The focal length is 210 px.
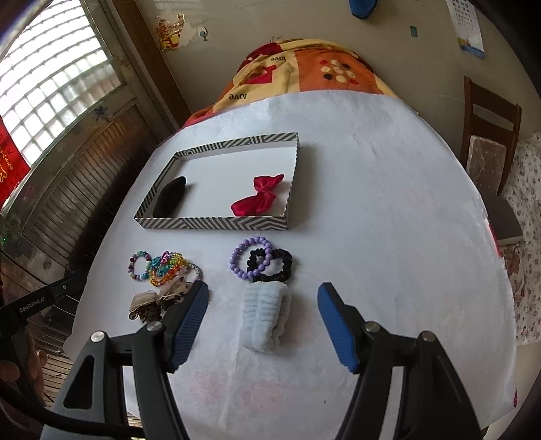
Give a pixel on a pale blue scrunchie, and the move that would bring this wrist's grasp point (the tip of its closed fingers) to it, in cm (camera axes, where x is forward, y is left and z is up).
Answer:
(265, 312), offset (8.4, -0.3, -5.2)

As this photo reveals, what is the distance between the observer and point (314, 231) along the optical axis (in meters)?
0.297

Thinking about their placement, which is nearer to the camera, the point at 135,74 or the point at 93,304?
the point at 93,304

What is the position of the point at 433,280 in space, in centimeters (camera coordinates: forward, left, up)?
(20.1, -23.2, -6.6)

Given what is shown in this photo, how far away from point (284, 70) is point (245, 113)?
0.675 feet

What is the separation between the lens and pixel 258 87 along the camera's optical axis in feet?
1.639

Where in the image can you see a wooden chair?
(490, 135)

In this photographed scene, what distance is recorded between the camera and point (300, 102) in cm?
43.8

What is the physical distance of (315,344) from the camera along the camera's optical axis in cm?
21.0

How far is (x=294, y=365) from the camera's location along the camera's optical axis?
20.1 centimetres

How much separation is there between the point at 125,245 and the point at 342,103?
2.023 feet

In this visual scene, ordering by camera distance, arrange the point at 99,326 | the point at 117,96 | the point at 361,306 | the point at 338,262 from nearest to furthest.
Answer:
the point at 361,306 → the point at 338,262 → the point at 99,326 → the point at 117,96

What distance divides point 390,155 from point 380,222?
0.176m

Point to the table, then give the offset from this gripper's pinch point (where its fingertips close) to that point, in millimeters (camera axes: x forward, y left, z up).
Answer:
[388,219], offset (143, -192, 54)

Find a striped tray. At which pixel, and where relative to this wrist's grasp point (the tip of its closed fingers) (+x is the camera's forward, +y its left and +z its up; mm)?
(217, 224), offset (201, 72, 48)

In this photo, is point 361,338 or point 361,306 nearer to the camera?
point 361,338

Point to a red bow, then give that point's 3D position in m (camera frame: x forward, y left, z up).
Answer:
(259, 195), at (0.337, 0.003, 0.059)

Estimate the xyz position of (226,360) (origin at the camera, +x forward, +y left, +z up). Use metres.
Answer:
(0.223, 0.044, -0.163)

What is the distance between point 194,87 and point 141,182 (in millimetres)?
545

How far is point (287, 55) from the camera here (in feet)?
1.736

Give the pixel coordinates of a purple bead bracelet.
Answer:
[250, 257]

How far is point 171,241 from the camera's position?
364 mm

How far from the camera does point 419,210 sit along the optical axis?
263 millimetres
